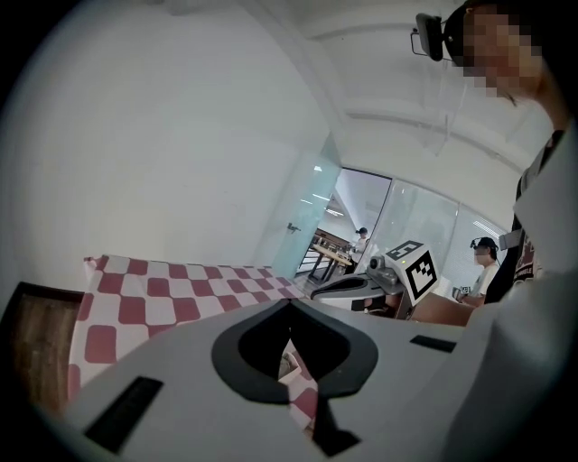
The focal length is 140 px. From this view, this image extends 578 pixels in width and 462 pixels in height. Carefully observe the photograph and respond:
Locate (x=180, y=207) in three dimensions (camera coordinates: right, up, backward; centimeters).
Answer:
(-77.6, 17.6, -81.1)

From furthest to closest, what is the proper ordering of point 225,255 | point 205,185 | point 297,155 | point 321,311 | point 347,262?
1. point 347,262
2. point 297,155
3. point 225,255
4. point 205,185
5. point 321,311

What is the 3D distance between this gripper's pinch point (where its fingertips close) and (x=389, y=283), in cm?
14.7

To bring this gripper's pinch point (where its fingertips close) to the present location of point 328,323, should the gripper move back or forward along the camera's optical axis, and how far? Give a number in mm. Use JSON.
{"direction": "back", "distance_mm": 44}

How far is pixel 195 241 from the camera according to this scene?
3.248 feet

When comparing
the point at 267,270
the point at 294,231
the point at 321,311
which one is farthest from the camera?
the point at 294,231

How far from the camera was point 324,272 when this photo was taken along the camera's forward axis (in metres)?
3.267

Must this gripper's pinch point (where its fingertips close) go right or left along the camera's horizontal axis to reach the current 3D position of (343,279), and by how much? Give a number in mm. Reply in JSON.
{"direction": "right", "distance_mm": 88}

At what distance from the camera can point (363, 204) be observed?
2.837m

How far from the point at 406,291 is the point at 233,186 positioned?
120.8 cm

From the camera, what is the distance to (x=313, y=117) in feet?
4.416

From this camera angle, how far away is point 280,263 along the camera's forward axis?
1.861 metres

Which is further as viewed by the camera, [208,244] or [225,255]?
[225,255]

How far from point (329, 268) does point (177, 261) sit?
304.1cm

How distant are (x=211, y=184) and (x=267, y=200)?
59.4 cm

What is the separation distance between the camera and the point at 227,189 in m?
1.038

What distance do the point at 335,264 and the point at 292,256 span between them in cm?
146.0

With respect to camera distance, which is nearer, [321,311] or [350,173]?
[321,311]

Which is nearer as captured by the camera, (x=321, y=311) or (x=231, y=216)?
(x=321, y=311)

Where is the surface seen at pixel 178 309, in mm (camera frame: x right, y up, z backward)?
(-288, -202, -268)

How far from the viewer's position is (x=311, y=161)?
162.0 cm

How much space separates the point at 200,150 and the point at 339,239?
335.9 cm

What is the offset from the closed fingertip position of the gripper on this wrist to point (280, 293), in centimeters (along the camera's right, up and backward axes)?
(-4.9, -22.7, -47.2)

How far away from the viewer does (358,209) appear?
9.581ft

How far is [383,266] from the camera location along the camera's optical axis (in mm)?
198

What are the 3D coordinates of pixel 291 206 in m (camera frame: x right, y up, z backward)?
(0.023, 0.320, -1.683)

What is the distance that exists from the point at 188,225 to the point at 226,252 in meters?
0.460
